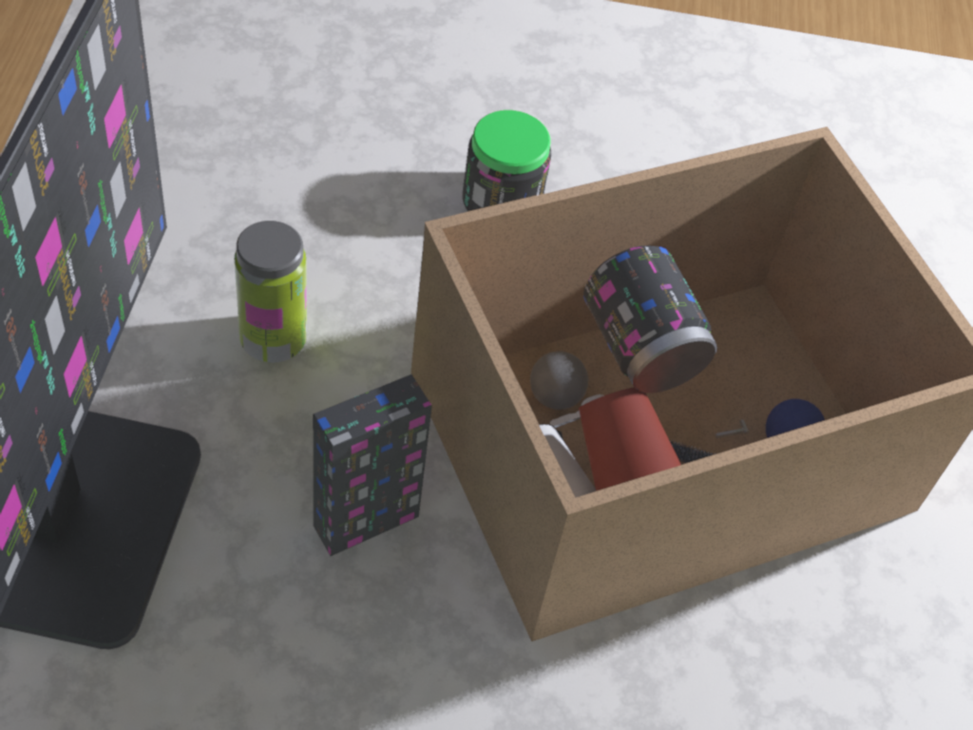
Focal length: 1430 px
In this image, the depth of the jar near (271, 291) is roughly 129 centimetres.
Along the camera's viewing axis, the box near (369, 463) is 117 centimetres out.
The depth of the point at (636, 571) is 120 centimetres.
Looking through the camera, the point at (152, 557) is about 124 centimetres away.
